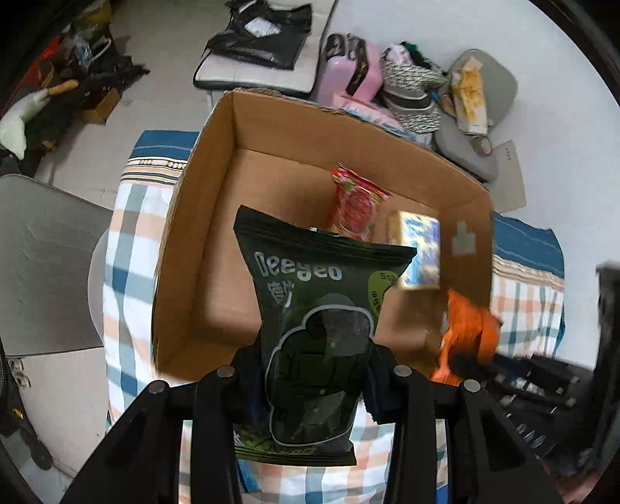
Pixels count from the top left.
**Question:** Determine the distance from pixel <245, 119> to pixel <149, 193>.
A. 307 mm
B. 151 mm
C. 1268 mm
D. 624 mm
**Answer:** B. 151 mm

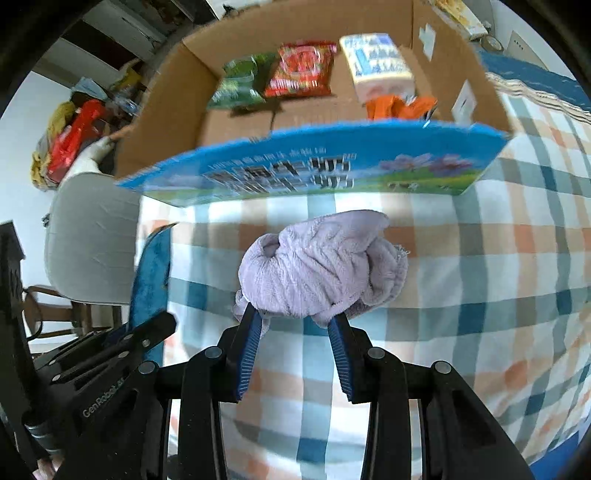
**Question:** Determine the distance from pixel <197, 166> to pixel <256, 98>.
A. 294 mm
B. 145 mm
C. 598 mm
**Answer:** B. 145 mm

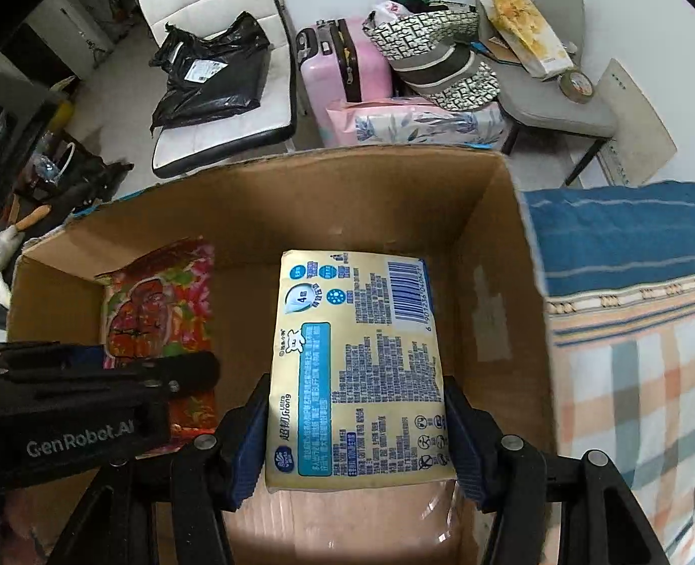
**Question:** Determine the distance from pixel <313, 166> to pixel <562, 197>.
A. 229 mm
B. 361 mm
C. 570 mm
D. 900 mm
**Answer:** A. 229 mm

